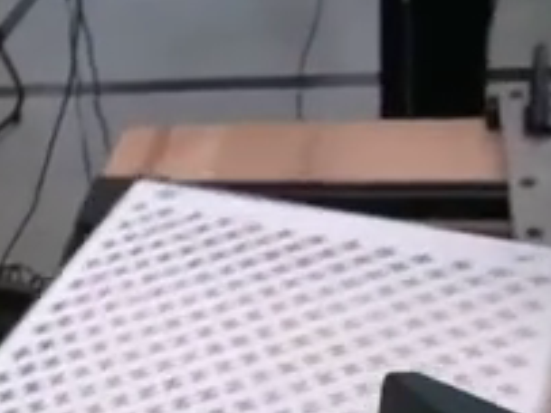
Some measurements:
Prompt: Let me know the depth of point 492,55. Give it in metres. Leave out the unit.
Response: 0.972

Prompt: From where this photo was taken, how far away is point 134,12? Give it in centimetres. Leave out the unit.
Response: 299.1

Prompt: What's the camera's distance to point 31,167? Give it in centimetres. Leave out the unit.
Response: 227.9

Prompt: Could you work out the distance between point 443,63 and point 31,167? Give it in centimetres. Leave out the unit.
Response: 154.8

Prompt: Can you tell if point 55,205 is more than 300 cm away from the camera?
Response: no

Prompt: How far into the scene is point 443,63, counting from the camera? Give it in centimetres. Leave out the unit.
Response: 96.1

